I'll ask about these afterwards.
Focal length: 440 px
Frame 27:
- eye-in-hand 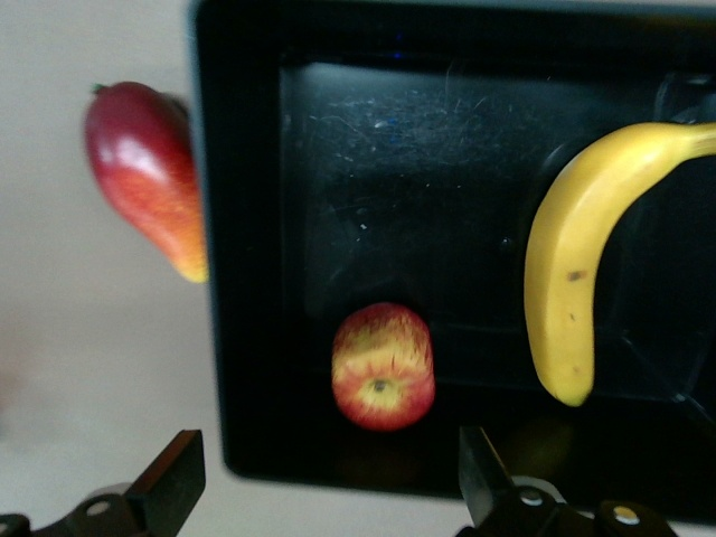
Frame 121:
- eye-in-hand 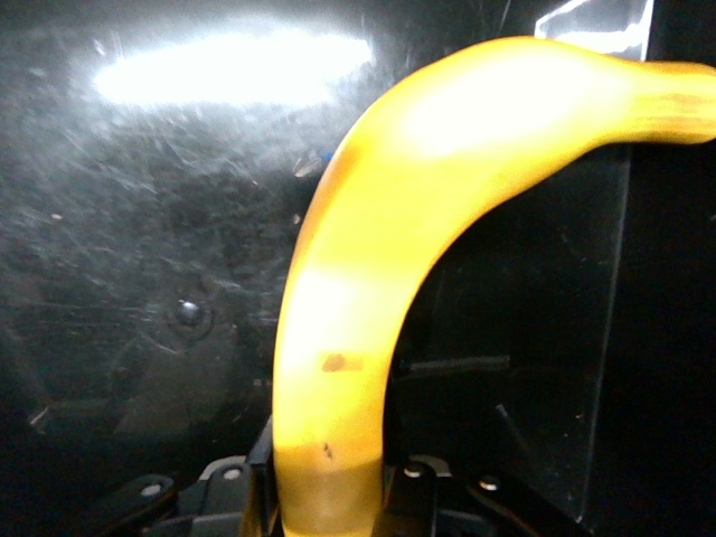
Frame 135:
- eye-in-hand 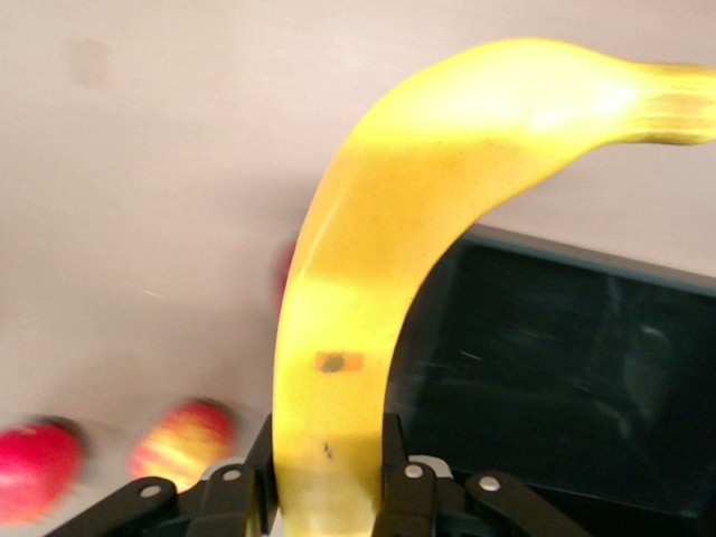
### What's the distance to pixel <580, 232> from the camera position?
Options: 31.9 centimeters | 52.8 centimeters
31.9 centimeters

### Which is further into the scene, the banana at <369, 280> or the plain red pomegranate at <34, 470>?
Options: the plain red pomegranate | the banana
the plain red pomegranate

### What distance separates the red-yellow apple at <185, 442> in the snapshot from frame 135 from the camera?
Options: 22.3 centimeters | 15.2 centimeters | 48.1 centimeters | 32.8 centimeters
32.8 centimeters

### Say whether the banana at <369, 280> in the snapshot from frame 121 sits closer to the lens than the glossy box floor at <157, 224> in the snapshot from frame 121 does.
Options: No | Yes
Yes

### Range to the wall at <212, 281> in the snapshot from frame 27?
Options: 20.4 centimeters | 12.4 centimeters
20.4 centimeters

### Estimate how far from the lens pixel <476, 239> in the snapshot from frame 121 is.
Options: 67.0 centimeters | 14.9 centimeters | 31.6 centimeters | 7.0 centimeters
14.9 centimeters

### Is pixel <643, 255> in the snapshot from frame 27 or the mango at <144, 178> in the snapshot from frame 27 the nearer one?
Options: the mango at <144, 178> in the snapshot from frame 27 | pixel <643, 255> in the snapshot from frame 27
the mango at <144, 178> in the snapshot from frame 27

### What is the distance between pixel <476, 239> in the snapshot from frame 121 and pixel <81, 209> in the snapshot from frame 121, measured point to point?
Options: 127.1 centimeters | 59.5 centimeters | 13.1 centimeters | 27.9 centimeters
13.1 centimeters

